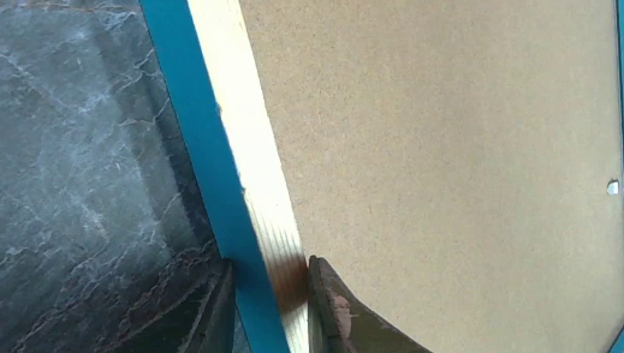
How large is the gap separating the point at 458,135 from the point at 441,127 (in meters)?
0.013

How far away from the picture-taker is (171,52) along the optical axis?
0.421ft

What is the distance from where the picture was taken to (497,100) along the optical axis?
0.798ft

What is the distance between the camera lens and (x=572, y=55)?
305 mm

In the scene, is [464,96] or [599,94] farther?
[599,94]

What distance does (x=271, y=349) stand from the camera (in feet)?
0.490

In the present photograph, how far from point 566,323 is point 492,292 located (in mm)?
108

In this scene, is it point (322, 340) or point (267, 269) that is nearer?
point (322, 340)

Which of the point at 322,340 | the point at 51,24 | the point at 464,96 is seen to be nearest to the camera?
the point at 322,340

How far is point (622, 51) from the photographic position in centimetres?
36.6

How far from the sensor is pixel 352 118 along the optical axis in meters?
0.173

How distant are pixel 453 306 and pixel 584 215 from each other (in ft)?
0.513

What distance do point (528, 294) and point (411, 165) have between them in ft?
0.434

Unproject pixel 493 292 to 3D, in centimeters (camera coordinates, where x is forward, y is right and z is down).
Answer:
(25.2, 8.6, 5.6)

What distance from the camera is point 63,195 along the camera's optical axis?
0.117 meters

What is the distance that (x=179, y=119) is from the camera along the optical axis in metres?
0.135

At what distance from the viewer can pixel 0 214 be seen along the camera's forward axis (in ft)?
0.352

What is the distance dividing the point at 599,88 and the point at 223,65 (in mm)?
293

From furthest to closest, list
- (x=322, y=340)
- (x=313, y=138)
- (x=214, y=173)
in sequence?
(x=313, y=138)
(x=214, y=173)
(x=322, y=340)

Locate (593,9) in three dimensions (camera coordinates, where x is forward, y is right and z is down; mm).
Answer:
(324, 165, -99)

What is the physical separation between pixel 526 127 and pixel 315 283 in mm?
186

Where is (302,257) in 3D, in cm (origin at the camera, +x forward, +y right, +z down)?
(14.8, -0.3, 2.3)
